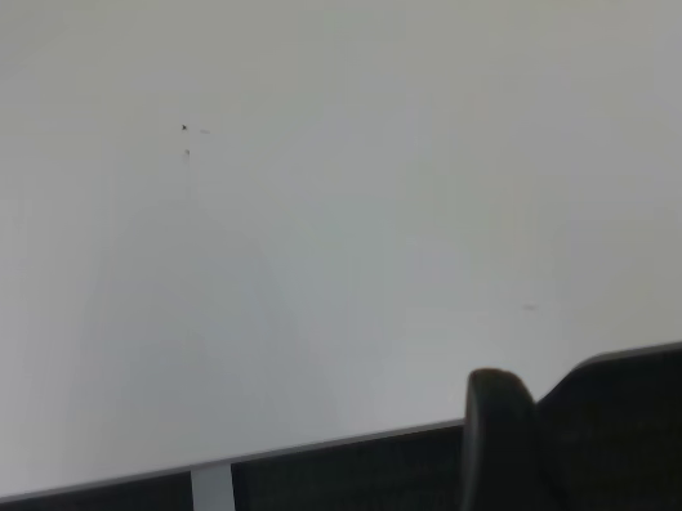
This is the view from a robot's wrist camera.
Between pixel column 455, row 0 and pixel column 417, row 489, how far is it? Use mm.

~890 mm

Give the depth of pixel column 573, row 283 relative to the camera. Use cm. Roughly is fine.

~51 cm

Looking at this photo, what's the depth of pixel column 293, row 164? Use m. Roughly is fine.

~0.54 m

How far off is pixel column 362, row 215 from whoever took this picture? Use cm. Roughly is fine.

~53 cm

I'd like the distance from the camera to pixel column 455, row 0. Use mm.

~602 mm

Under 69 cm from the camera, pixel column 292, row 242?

Yep

